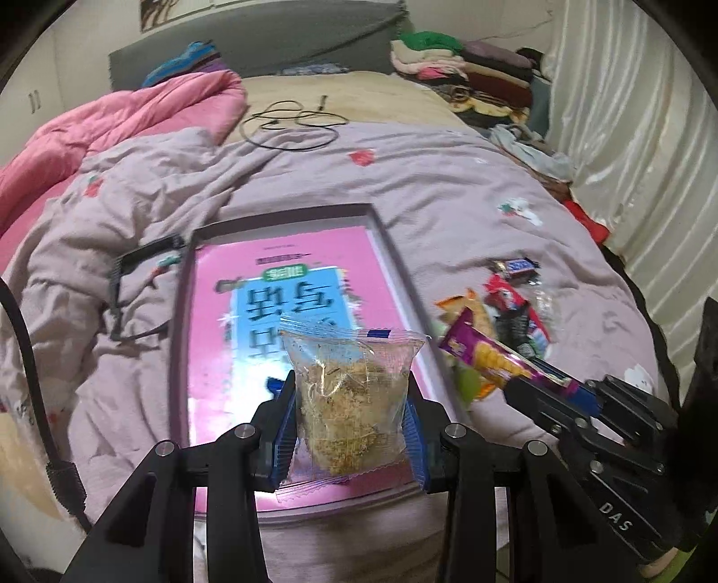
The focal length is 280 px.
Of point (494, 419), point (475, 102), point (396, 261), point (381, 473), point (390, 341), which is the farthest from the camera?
point (475, 102)

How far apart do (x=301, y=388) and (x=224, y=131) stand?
0.733 metres

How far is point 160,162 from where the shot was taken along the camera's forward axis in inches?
13.87

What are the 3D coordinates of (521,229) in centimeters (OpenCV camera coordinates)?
(25.9, -12.0, 35.9)

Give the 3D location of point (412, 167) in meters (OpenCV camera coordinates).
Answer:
(0.105, -0.250, 0.441)

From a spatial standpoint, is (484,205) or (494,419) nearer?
(494,419)

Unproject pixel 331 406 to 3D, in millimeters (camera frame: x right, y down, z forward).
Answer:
(-7, 34, 91)

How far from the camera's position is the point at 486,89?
1.149 m

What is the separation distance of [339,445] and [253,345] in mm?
173

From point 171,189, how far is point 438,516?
0.534 m

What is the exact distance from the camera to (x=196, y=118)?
0.527 metres

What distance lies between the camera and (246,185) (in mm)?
383

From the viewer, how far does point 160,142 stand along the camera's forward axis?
1.275 feet

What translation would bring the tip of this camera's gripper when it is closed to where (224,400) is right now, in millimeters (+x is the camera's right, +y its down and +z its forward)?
(-110, 45, 78)

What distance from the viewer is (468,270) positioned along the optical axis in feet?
1.011

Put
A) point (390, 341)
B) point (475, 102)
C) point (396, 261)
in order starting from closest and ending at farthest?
point (390, 341) < point (396, 261) < point (475, 102)

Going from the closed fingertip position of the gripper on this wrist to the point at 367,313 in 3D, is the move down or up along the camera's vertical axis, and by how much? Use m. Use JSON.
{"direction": "up", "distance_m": 0.029}

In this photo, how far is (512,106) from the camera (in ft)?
3.931

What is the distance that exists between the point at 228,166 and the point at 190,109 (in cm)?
44.4

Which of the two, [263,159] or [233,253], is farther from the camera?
[263,159]

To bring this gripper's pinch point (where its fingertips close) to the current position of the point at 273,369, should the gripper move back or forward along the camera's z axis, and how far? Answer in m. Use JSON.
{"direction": "forward", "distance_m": 0.099}

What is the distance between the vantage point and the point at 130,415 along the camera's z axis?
0.183 metres

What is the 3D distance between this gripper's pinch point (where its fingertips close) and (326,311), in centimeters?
14.2

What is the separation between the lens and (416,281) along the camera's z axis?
29.8 centimetres

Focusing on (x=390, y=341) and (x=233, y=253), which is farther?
(x=233, y=253)

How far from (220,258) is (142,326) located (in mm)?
120

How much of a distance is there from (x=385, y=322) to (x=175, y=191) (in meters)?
0.378
